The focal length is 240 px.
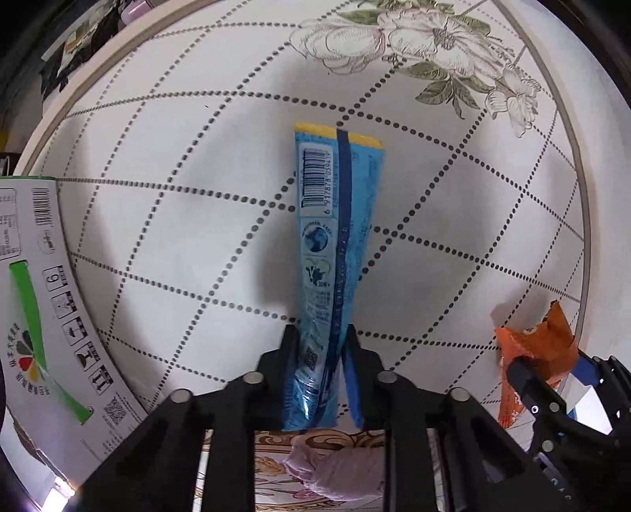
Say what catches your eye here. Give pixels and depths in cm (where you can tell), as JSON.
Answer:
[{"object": "blue snack packet", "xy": [337, 252], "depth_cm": 9.3}, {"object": "cardboard box", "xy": [43, 307]}, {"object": "printed flowers", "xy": [417, 43]}]

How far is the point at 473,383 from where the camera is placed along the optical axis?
0.135m

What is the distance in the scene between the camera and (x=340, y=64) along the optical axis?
9.0 cm

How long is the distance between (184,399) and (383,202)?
114mm

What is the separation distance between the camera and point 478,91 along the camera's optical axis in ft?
0.300

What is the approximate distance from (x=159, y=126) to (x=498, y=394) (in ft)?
1.004

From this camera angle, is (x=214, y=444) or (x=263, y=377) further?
(x=263, y=377)

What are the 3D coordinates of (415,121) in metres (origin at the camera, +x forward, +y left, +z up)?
(0.098, -0.049, 0.074)

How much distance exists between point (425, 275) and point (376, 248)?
31 millimetres

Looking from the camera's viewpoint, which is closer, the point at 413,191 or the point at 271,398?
the point at 271,398

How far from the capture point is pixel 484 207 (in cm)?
10.8

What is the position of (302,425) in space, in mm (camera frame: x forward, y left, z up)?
(107, 7, -82)

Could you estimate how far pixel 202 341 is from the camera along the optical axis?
122 mm

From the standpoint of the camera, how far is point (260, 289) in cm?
11.5

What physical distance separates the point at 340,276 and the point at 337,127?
0.226 feet

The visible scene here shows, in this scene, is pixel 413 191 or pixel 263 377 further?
pixel 413 191

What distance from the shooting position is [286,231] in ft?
0.359

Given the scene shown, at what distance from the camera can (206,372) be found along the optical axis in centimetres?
12.7
